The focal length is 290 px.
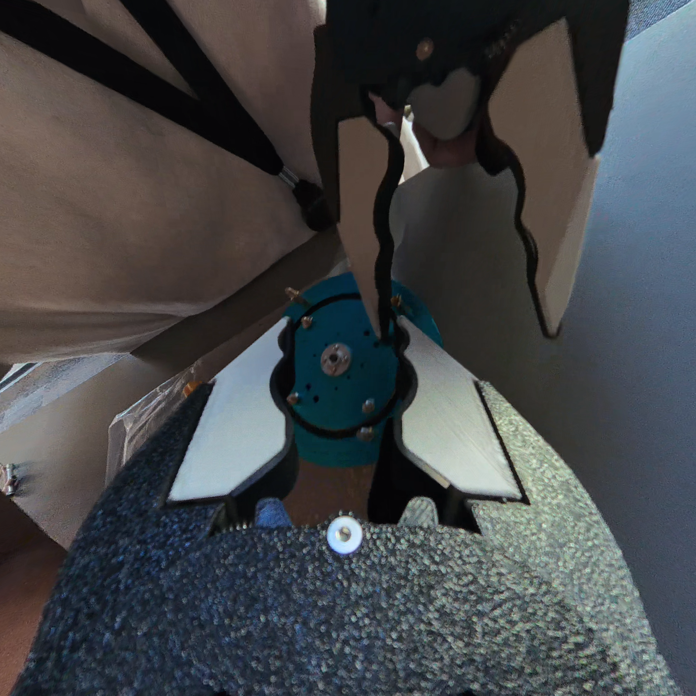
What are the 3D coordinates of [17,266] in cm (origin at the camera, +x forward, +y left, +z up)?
(16.9, 19.1, 4.7)

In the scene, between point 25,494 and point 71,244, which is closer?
point 71,244

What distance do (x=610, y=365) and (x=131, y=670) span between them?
0.19 meters

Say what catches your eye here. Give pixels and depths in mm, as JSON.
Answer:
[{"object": "teal disc", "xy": [340, 380], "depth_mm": 172}]

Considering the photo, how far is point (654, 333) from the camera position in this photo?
13.6 cm

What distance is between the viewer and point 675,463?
12.1 cm

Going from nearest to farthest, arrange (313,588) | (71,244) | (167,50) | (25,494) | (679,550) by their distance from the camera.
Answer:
(313,588) < (679,550) < (167,50) < (71,244) < (25,494)

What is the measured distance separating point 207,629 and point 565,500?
6.8 centimetres

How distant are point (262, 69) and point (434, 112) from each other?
0.11 metres

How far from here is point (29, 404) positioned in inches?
83.15

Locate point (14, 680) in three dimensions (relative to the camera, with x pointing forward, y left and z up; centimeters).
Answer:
(17.2, 19.6, -19.6)

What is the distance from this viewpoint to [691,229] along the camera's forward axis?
0.14 metres

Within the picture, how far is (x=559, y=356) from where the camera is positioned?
0.492 feet

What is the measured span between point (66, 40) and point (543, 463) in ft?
0.78

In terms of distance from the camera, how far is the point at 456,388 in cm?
8.9

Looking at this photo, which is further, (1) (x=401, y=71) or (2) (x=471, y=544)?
(1) (x=401, y=71)

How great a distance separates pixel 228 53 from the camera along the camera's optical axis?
154mm

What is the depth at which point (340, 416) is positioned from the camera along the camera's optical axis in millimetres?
166
